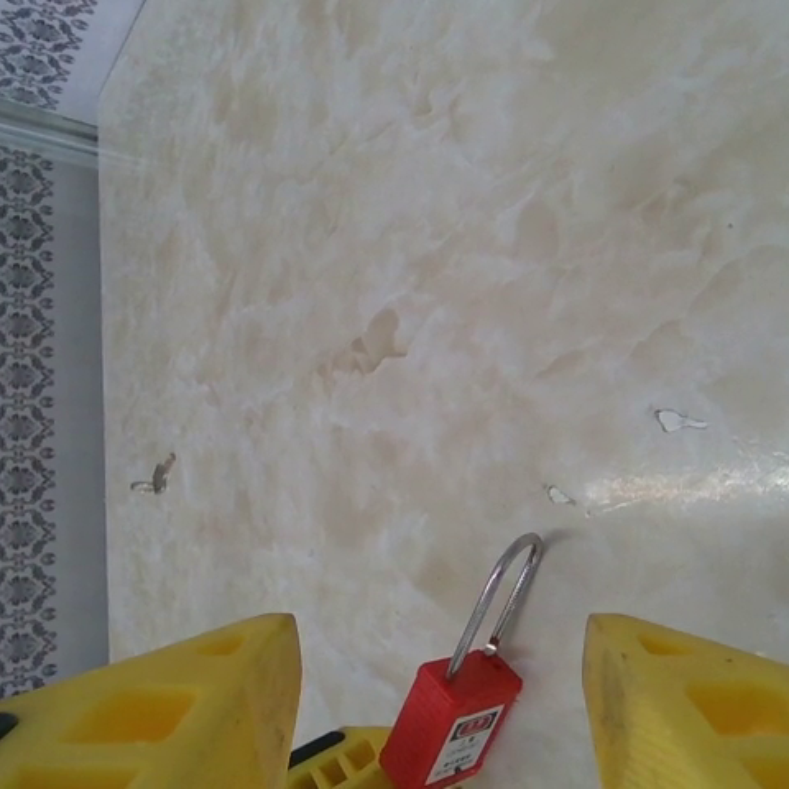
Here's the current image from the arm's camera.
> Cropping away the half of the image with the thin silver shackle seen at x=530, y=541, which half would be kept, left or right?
Left.
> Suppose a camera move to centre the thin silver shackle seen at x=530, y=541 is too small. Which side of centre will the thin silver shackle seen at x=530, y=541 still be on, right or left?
Right.
